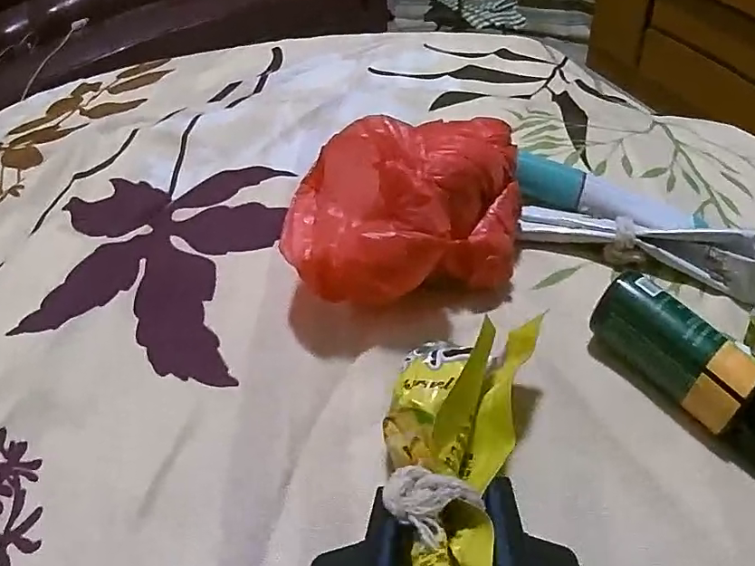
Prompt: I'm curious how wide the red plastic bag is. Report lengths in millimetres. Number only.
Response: 70

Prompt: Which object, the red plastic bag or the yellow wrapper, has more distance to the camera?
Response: red plastic bag

